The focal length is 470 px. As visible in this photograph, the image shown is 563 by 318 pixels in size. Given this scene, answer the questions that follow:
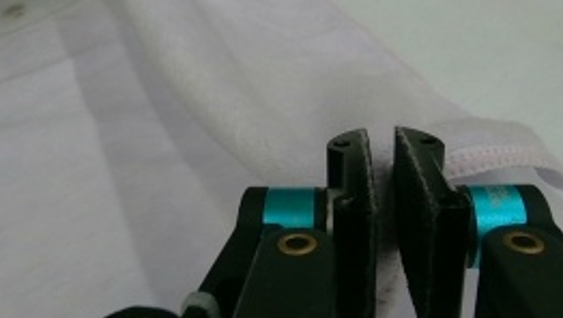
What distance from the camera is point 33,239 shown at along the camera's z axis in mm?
240

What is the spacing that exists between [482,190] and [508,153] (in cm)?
7.8

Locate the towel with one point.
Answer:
[233, 56]

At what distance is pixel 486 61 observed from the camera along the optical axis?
24.5 centimetres

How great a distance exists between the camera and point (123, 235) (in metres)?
0.23

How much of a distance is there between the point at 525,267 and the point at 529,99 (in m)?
0.19

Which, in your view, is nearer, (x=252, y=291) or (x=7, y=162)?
(x=252, y=291)

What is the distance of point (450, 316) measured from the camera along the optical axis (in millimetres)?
80

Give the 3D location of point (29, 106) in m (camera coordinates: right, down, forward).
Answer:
(-0.155, -0.033, 0.306)

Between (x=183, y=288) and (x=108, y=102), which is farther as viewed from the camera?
(x=108, y=102)

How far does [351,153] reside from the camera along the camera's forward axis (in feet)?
0.32

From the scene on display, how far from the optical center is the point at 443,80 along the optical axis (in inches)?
9.51

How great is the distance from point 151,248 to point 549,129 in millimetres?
195

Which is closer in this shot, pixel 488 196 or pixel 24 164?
pixel 488 196

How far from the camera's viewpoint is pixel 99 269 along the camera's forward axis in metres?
0.22

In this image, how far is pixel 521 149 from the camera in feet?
0.50

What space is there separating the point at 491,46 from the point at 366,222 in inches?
8.41

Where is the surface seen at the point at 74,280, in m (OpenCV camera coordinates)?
(-0.092, 0.054, 0.220)
